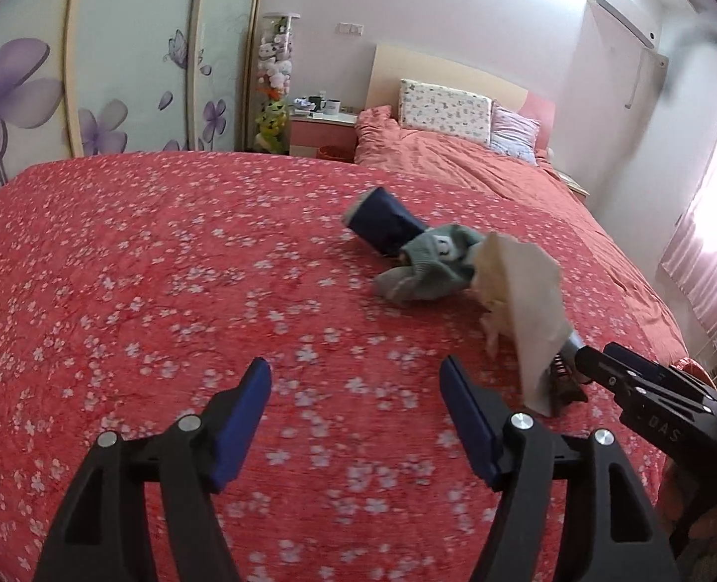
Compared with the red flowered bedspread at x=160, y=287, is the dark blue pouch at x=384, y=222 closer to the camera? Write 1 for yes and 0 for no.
0
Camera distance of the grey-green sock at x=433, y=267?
21.2 cm.
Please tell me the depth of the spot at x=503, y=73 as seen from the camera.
Roughly 168.1 cm.
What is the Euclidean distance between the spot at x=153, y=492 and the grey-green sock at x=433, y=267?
roughly 22.5 cm
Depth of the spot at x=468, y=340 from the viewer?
That's 21.7 cm.
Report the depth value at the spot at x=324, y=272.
The spot at x=324, y=272 sits about 24.3 cm away.
